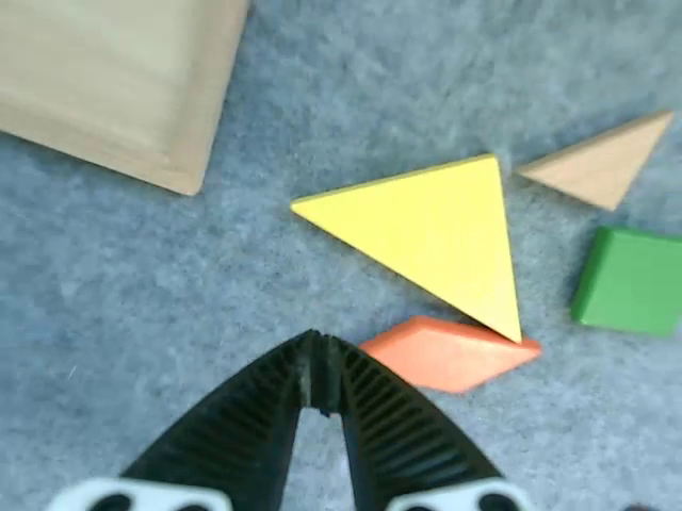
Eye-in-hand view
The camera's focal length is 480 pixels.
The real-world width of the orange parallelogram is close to 27 mm.
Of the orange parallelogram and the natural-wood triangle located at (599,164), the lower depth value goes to the natural-wood triangle.
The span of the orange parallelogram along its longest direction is 55 mm.
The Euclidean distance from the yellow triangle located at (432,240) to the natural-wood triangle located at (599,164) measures 56 mm.
